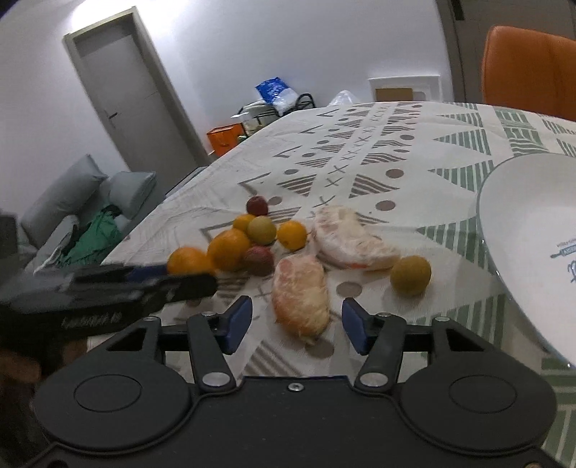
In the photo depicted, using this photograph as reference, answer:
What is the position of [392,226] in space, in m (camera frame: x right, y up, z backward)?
(0.080, 0.009, -0.213)

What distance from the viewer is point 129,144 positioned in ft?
6.906

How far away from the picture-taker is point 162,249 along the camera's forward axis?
12.04 inches

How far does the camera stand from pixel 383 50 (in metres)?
1.281

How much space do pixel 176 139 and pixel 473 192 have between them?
2915 millimetres

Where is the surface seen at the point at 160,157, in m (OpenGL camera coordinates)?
(-1.385, 0.825, -2.416)

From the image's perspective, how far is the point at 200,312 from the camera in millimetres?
212

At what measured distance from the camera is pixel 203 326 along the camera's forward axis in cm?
8.4

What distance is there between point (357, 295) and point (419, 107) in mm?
375

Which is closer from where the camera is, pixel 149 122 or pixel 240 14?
pixel 240 14

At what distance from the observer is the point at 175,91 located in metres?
2.241

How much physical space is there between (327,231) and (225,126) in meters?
2.604

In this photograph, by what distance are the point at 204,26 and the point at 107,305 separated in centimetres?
255.4

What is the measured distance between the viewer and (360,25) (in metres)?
1.227

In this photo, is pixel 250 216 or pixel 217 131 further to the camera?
pixel 217 131

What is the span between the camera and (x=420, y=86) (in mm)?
1301

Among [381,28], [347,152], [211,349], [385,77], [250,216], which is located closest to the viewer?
[211,349]

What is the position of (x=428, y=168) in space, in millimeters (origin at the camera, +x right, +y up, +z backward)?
(137, 72, -248)

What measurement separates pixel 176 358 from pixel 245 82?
2318 millimetres

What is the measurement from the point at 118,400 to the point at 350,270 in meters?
0.174

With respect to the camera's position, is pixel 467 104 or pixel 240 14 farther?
pixel 240 14

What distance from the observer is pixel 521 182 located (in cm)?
15.8

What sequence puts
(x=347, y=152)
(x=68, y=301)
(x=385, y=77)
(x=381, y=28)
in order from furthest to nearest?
(x=385, y=77) → (x=381, y=28) → (x=347, y=152) → (x=68, y=301)
